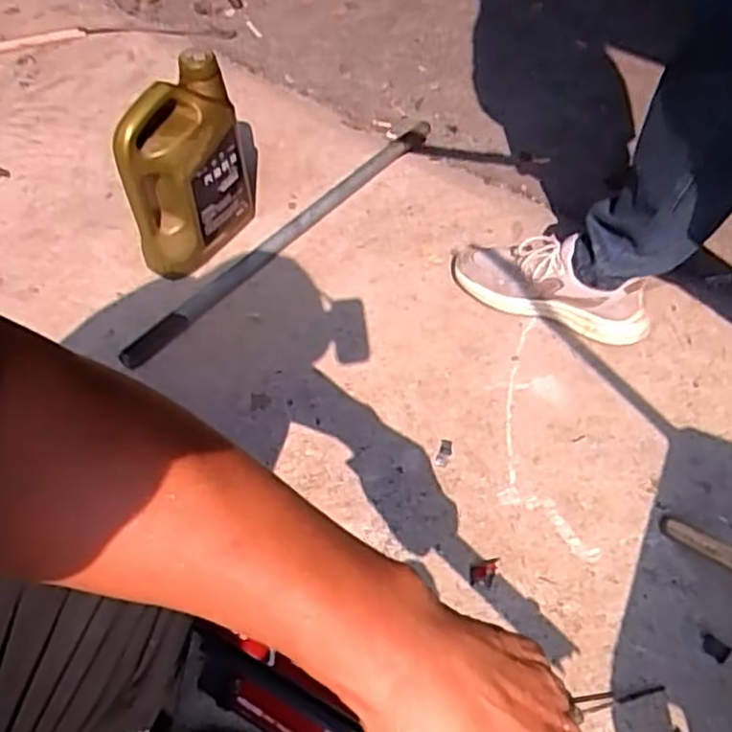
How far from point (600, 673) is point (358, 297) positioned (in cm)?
57.4

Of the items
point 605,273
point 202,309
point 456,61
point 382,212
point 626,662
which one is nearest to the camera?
point 626,662

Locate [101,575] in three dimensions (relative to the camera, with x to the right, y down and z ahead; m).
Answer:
(-0.110, 0.087, 0.299)

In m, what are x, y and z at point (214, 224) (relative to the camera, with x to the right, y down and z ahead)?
(-0.222, -0.207, 1.052)

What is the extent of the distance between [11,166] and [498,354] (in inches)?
33.60

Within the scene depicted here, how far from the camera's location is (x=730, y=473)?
87.1 centimetres

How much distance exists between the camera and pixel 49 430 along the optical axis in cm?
28.9

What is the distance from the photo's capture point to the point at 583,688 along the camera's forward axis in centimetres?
73.3

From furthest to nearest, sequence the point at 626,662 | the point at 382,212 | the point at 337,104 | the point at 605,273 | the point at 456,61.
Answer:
the point at 456,61 → the point at 337,104 → the point at 382,212 → the point at 605,273 → the point at 626,662

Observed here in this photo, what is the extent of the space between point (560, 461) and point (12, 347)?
0.707 meters

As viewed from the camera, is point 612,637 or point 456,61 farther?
point 456,61

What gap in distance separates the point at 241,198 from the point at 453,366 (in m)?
0.417

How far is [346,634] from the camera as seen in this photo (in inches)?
11.38

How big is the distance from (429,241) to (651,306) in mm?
337

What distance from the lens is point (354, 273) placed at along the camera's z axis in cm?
107.7

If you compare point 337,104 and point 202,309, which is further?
point 337,104

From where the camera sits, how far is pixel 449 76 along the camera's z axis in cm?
150.0

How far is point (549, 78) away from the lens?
1460 mm

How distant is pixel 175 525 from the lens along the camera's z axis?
29.7 cm

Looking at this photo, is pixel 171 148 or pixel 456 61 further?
pixel 456 61

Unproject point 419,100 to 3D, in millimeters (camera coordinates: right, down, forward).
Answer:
(106, -531, 1435)

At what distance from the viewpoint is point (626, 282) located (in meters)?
0.947

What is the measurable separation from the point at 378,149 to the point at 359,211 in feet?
0.550
